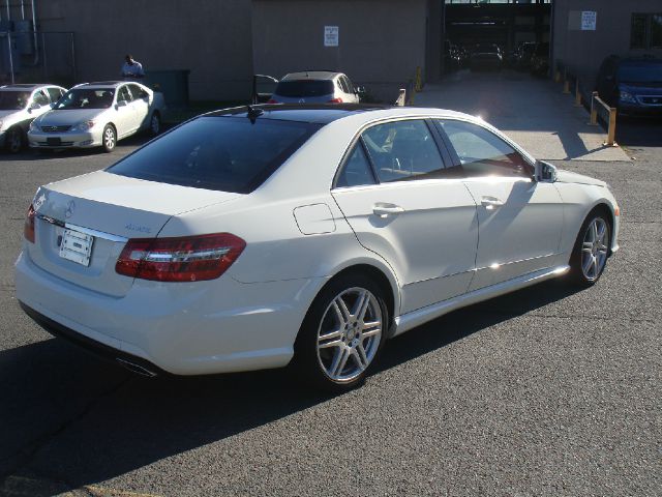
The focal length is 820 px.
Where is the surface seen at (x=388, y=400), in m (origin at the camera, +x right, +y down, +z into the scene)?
(0.32, 0.85, 4.55)

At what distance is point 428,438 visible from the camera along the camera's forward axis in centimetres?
409

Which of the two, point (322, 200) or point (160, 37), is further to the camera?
point (160, 37)

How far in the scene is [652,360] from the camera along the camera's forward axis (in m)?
5.17

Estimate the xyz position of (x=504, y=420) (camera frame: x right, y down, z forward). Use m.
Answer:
(0.91, 0.91, 4.30)

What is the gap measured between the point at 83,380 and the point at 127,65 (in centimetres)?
1963

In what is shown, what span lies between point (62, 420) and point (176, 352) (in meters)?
0.81

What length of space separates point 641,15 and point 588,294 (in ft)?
89.0

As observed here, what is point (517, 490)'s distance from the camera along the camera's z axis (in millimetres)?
3619

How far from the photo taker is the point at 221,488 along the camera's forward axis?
11.8 feet

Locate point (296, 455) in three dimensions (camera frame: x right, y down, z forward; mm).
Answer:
(-166, 988, 3908)

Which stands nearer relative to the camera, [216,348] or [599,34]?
[216,348]

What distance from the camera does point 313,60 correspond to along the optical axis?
28.7 meters

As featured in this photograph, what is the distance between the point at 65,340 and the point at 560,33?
29720mm

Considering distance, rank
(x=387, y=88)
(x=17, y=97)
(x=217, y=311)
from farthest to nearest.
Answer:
(x=387, y=88) → (x=17, y=97) → (x=217, y=311)

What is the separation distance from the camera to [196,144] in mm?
5027

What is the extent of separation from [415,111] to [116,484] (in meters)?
3.11

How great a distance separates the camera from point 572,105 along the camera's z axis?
2403 centimetres

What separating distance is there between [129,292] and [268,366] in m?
0.81

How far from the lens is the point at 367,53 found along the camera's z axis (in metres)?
28.2

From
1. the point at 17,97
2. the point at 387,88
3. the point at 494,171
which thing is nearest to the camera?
the point at 494,171

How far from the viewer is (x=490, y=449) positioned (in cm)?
398
